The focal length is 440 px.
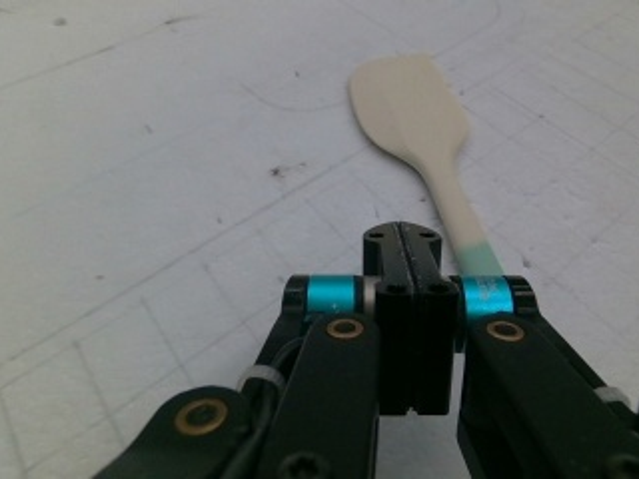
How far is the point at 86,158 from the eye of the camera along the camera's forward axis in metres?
0.168

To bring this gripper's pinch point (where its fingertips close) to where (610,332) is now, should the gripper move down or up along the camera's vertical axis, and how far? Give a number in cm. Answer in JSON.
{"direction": "down", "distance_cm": 1.9}

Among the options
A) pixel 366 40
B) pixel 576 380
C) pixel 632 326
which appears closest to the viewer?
pixel 576 380

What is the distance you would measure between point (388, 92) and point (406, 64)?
23 mm

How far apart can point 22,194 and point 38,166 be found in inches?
0.52

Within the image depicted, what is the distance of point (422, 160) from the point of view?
158 millimetres

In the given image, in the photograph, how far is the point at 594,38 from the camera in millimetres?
198

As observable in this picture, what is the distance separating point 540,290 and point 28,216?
169 mm

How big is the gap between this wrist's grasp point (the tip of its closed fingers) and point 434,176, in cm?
5.5

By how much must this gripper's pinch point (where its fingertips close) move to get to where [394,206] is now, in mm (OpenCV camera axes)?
(7, -19, 35)

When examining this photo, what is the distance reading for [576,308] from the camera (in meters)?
0.122

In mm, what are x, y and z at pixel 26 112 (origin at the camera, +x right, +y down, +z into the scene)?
(-118, -52, 185)

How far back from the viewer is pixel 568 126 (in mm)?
165

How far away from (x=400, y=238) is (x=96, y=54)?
18.4 centimetres

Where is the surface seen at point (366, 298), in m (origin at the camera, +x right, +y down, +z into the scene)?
(0.009, 0.011, 0.082)

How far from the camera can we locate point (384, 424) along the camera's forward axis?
0.354ft

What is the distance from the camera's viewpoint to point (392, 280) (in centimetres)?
8.0

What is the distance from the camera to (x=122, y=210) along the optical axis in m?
0.153

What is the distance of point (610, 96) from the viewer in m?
0.174

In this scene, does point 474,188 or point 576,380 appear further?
point 474,188

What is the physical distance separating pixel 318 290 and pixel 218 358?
5.1 cm

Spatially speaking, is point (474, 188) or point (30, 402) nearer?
point (30, 402)

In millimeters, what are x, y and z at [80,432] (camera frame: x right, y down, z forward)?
(-59, 48, 113)

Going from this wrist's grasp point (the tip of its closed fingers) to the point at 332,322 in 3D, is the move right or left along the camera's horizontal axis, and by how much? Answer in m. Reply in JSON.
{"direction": "left", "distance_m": 0.017}

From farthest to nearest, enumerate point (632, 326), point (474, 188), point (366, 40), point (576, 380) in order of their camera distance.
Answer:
point (366, 40)
point (474, 188)
point (632, 326)
point (576, 380)

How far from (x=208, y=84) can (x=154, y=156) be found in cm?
4.5

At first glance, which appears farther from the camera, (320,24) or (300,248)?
(320,24)
